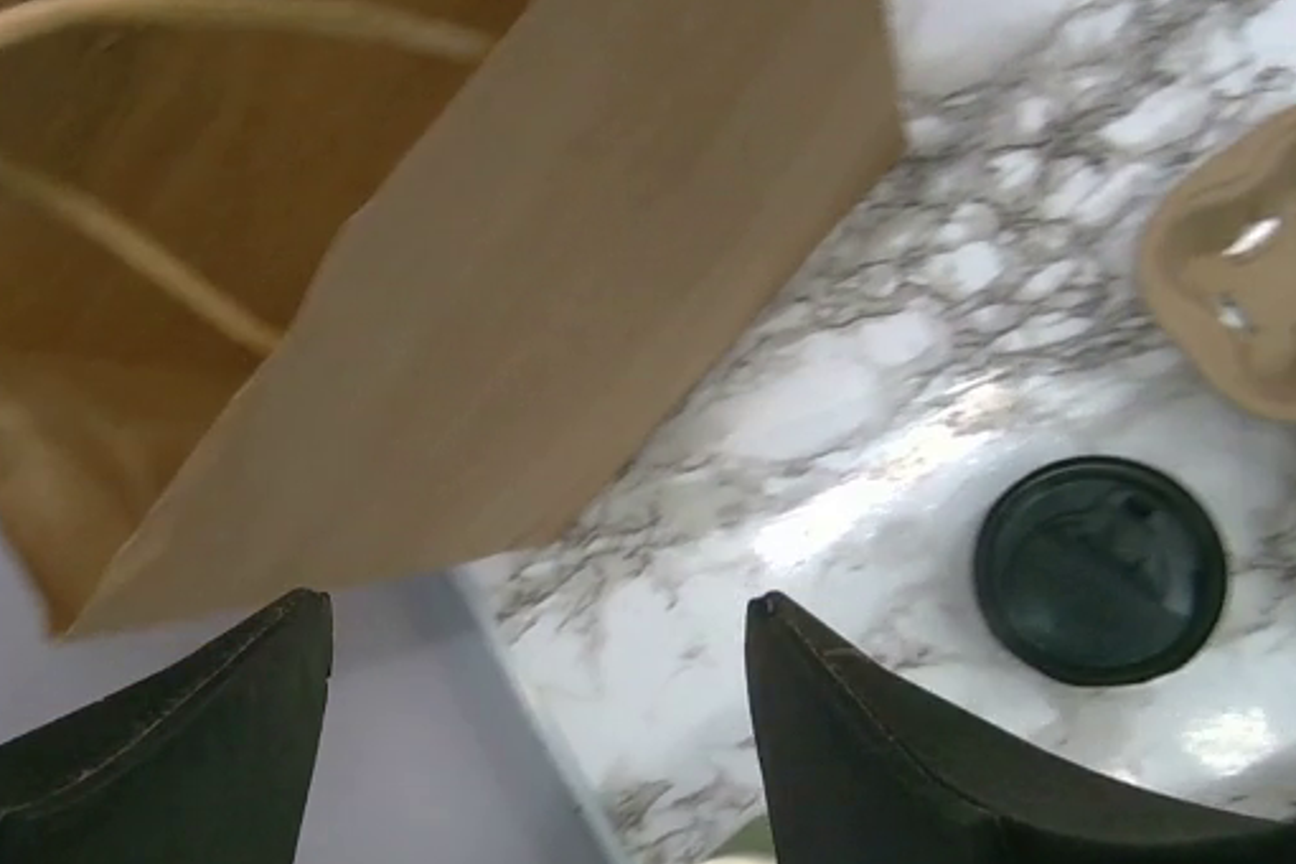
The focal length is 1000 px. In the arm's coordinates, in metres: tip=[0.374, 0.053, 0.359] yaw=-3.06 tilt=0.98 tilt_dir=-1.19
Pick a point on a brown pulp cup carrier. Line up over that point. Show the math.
Brown pulp cup carrier: at (1264, 250)
Where the gripper would land: (867, 562)
Offset right in the image ≈ 0.160 m
Offset up in the image ≈ 0.125 m
Image right, in the arm's axes = (cos(yaw), sin(yaw)) = (cos(-3.06), sin(-3.06)) = (-0.997, -0.082)
Image up, in the arm's axes = (-sin(yaw), cos(yaw)) = (0.082, -0.997)
Move = offset right × image right + offset up × image up = 0.160 × (-0.997, -0.082) + 0.125 × (0.082, -0.997) = (-0.149, -0.138) m
Target = tip + move = (0.374, 0.053) + (-0.149, -0.138) = (0.225, -0.085) m
Length of the move = √((-0.149)² + (-0.138)²) = 0.203 m
Lined up already (within 0.02 m)? 0.203 ≥ 0.02, so no
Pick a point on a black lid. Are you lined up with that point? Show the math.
Black lid: at (1099, 562)
Where the gripper would land: (867, 562)
Offset right in the image ≈ 0.095 m
Offset up in the image ≈ 0.000 m
Image right, in the arm's axes = (cos(yaw), sin(yaw)) = (cos(-3.06), sin(-3.06)) = (-0.997, -0.082)
Image up, in the arm's axes = (-sin(yaw), cos(yaw)) = (0.082, -0.997)
Move = offset right × image right + offset up × image up = 0.095 × (-0.997, -0.082) + 0.000 × (0.082, -0.997) = (-0.095, -0.008) m
Target = tip + move = (0.374, 0.053) + (-0.095, -0.008) = (0.279, 0.045) m
Length of the move = √((-0.095)² + (-0.008)²) = 0.095 m
Lined up (within 0.02 m)? 0.095 ≥ 0.02, so no
